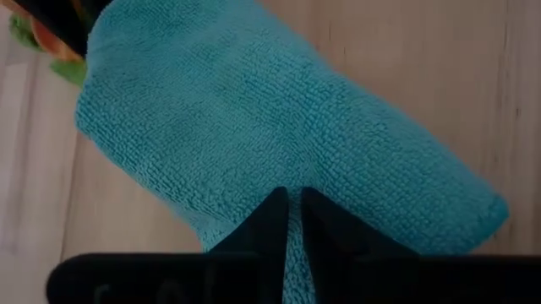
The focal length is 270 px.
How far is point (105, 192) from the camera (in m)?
0.193
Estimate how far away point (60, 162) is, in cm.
21.8
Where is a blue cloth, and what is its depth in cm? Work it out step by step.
Position in the image: (218, 111)
Opposite edges: (204, 246), (336, 72)
Apparent span = √((336 - 204)² + (246 - 72)²) = 218 px
True span ≈ 9.4 cm
Depth = focal length × true span / apparent span = 270 × 9.4 / 218 = 11.6 cm
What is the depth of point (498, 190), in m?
0.104
